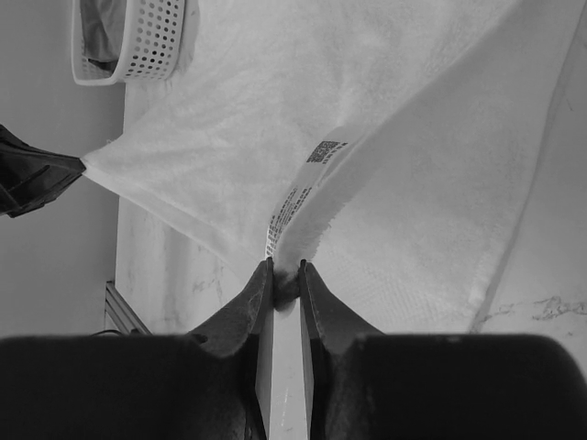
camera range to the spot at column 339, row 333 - 7.8 cm
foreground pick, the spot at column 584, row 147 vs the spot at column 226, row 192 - the spot at column 584, row 147
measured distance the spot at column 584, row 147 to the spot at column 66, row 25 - 85.8 cm
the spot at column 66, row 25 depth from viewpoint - 69.7 cm
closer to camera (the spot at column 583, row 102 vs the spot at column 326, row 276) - the spot at column 583, row 102
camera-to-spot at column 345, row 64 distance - 30.3 cm
